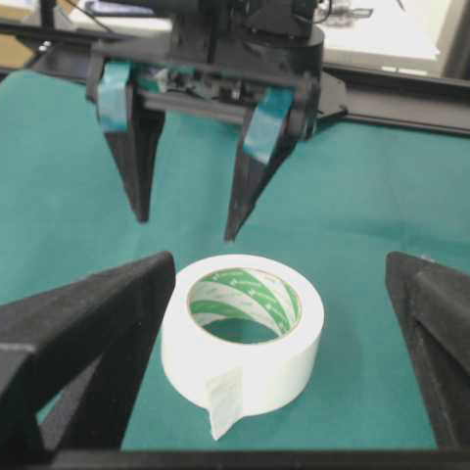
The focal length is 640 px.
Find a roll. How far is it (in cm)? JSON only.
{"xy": [271, 363], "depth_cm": 39.0}
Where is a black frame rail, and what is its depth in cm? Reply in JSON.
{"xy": [427, 93], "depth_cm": 93.5}
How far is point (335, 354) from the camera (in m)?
0.469
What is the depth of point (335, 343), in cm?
48.0
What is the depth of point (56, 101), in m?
0.751
